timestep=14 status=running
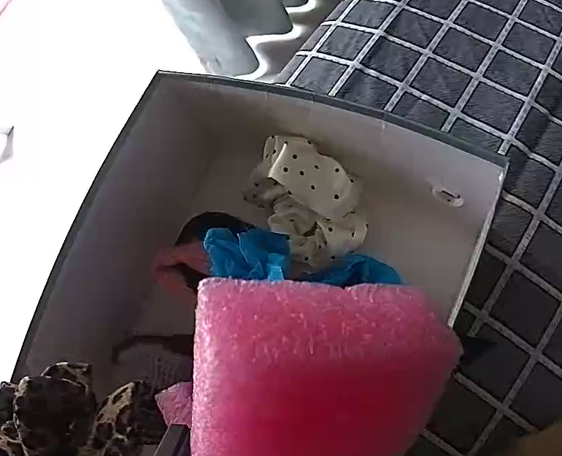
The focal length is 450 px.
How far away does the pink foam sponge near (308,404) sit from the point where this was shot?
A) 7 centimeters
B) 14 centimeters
A
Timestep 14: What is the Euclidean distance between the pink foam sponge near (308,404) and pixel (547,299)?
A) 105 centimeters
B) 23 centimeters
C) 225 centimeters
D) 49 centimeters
B
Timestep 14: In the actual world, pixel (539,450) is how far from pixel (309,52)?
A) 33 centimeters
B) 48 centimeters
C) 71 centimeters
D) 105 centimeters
A
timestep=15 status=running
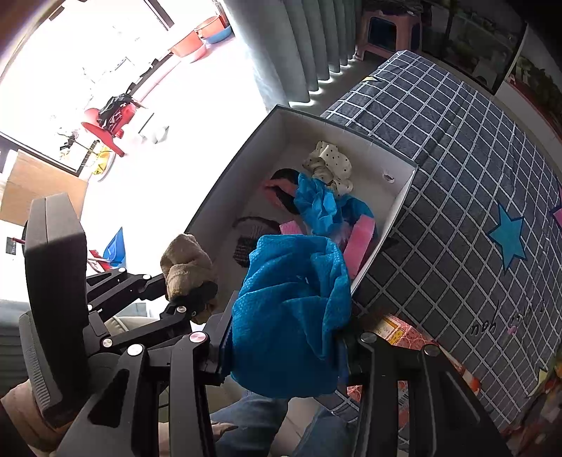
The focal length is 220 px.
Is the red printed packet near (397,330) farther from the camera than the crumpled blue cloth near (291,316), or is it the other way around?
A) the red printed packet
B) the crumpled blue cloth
A
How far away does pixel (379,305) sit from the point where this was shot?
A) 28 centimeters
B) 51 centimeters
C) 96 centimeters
A
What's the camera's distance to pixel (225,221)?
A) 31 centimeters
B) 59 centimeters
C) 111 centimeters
A
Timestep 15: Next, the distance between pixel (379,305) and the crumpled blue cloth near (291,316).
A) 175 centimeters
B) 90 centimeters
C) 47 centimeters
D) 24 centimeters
D
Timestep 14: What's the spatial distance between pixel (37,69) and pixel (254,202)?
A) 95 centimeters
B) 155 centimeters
B
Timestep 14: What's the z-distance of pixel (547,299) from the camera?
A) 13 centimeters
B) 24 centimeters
B
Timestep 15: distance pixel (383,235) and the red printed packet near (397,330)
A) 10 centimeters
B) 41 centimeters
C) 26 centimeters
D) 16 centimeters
A
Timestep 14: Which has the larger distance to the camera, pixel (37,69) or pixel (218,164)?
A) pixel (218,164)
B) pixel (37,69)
B
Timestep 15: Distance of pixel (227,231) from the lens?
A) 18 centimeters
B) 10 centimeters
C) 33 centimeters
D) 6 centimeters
C
